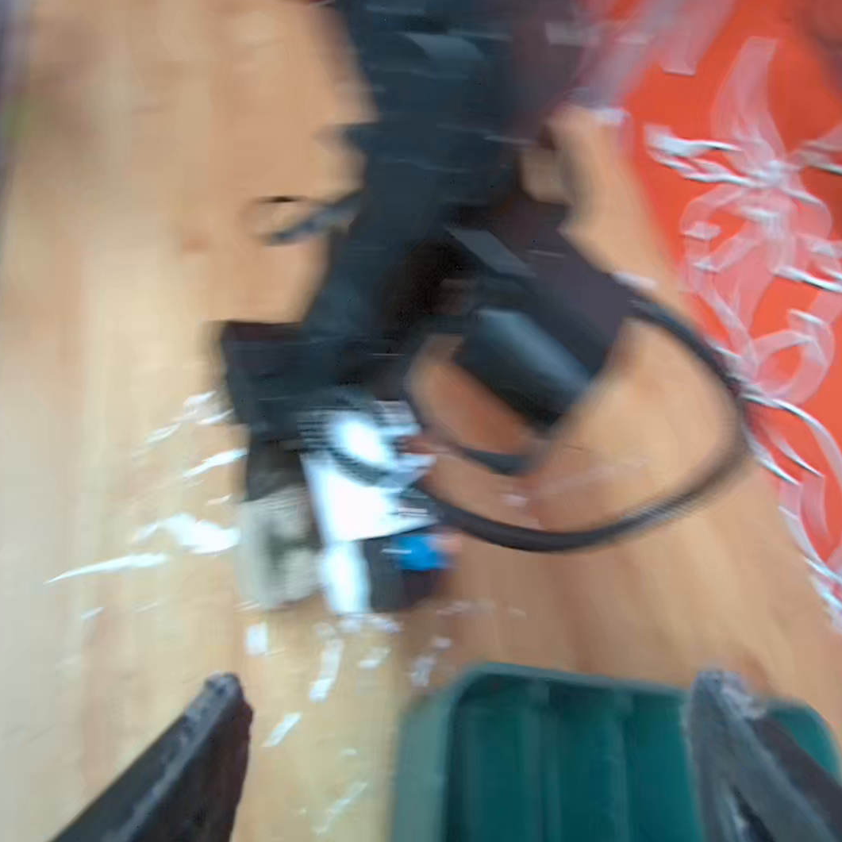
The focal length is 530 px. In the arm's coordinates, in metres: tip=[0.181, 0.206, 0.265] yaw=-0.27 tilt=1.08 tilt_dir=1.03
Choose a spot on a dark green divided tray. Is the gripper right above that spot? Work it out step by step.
Dark green divided tray: pixel (543, 789)
Where the gripper would land: (254, 731)
Gap right in the picture ≈ 0.178 m
Gap up in the picture ≈ -0.030 m
Picture right, in the arm's axes = (cos(yaw), sin(yaw)) = (cos(-0.27), sin(-0.27)) = (0.964, -0.267)
Picture up, in the arm's axes = (-sin(yaw), cos(yaw)) = (0.267, 0.964)
Move = gap right × picture right + gap up × picture up = 0.178 × (0.964, -0.267) + (-0.030) × (0.267, 0.964) = (0.164, -0.076) m
New position = tip + move = (0.181, 0.206) + (0.164, -0.076) = (0.345, 0.130) m
Distance to move = √(0.164² + (-0.076)²) = 0.181 m
Lined up (within 0.02 m)? 0.181 ≥ 0.02, so no
